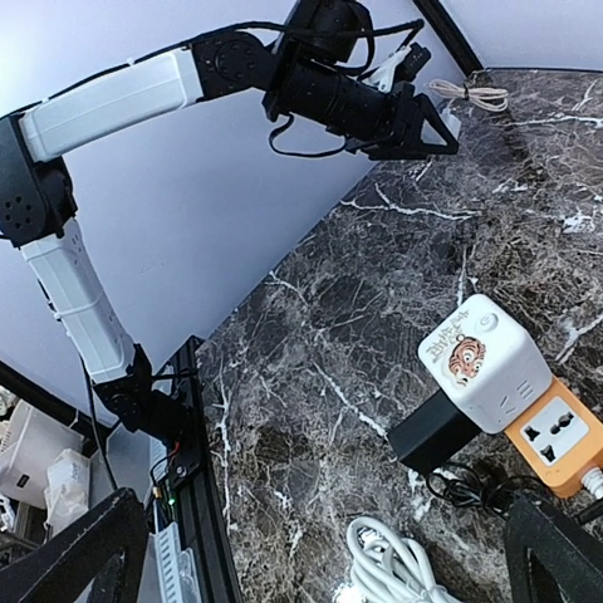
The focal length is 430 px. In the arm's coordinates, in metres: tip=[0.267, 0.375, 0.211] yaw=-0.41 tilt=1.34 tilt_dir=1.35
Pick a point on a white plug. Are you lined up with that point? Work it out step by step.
White plug: pixel (481, 354)
Spot straight below the gripper: (537, 582)
Gap right in the image ≈ 0.022 m, ignoring height (the point only appears left of the landing spot because of the viewpoint)
Gap up in the image ≈ 0.113 m
Image right, in the arm's axes = (cos(yaw), sin(yaw)) = (cos(-0.41), sin(-0.41)) = (0.917, -0.399)
Image up, in the arm's axes = (-sin(yaw), cos(yaw)) = (0.399, 0.917)
Move = gap right × image right + gap up × image up = 0.022 × (0.917, -0.399) + 0.113 × (0.399, 0.917) = (0.065, 0.095) m
Target = tip + move = (0.267, 0.375) + (0.065, 0.095) = (0.332, 0.470) m
Distance to move = √(0.065² + 0.095²) = 0.115 m
Lined up (within 0.02 m)? 0.115 ≥ 0.02, so no
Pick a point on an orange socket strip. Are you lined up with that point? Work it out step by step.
Orange socket strip: pixel (593, 451)
Spot straight below the gripper: (537, 582)
Gap right in the image ≈ 0.057 m
Gap up in the image ≈ 0.059 m
Image right, in the arm's axes = (cos(yaw), sin(yaw)) = (cos(-0.41), sin(-0.41)) = (0.917, -0.399)
Image up, in the arm's axes = (-sin(yaw), cos(yaw)) = (0.399, 0.917)
Move = gap right × image right + gap up × image up = 0.057 × (0.917, -0.399) + 0.059 × (0.399, 0.917) = (0.076, 0.031) m
Target = tip + move = (0.267, 0.375) + (0.076, 0.031) = (0.343, 0.406) m
Distance to move = √(0.076² + 0.031²) = 0.082 m
Lined up (within 0.02 m)? 0.082 ≥ 0.02, so no
